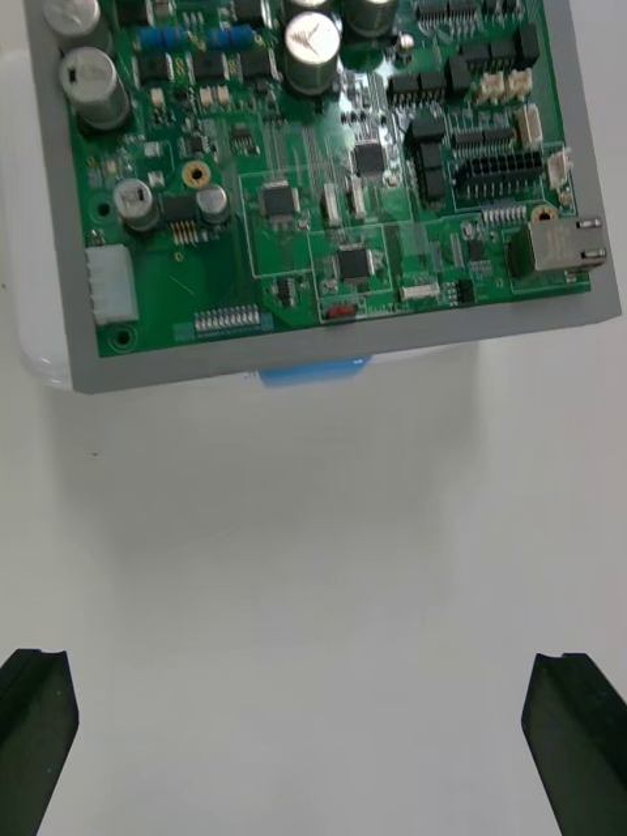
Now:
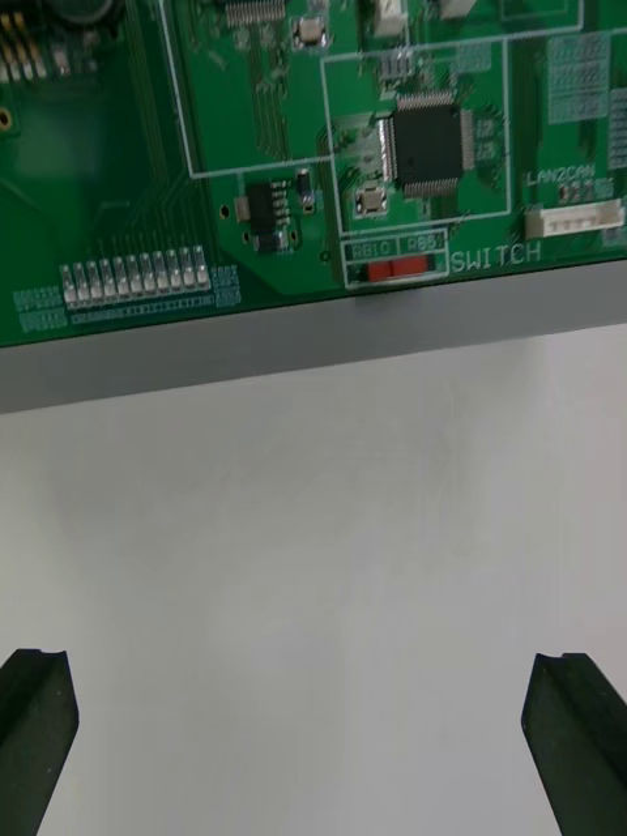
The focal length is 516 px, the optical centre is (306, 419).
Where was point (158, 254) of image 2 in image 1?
[237, 307]
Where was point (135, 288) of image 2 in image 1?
[226, 322]
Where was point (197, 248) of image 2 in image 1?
[254, 305]
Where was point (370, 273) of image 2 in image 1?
[330, 313]
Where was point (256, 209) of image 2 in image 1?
[281, 289]
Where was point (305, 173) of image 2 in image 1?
[301, 275]
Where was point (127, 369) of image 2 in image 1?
[219, 359]
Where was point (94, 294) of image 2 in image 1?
[208, 324]
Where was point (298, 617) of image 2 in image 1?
[306, 649]
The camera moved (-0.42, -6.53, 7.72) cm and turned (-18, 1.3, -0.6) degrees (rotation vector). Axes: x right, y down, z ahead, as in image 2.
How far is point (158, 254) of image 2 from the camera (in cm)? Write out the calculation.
In image 1: (237, 307)
Lens distortion: small
With the camera's turn undone = (237, 307) rotated by (18, -1.3, 0.6) degrees = (217, 116)
Shift in y = 116 - 254 = -138 px
Pixels from centre = 116 - 419 = -303 px
Depth = (focal length * move down - pixels from centre * move ahead) / shift = (516 * (-6.53) - (-303) * 7.72) / (-138) = (-3369.48 - (-2339.16)) / (-138) = -1030.32 / (-138) = 7.5 cm
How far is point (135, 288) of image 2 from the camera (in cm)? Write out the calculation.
In image 1: (226, 322)
Lens distortion: small
With the camera's turn undone = (226, 322) rotated by (18, -1.3, 0.6) degrees = (206, 135)
Shift in y = 135 - 288 = -153 px
Pixels from centre = 135 - 419 = -284 px
Depth = (focal length * move down - pixels from centre * move ahead) / shift = (516 * (-6.53) - (-284) * 7.72) / (-153) = (-3369.48 - (-2192.48)) / (-153) = -1177 / (-153) = 7.7 cm
